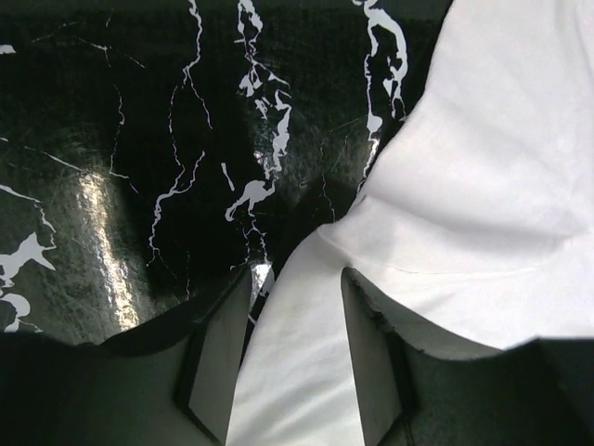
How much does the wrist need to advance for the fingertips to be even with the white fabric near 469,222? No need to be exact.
The white fabric near 469,222 is 4 centimeters ahead.
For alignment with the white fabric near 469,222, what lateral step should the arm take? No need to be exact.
Something like 9 centimeters to the right.
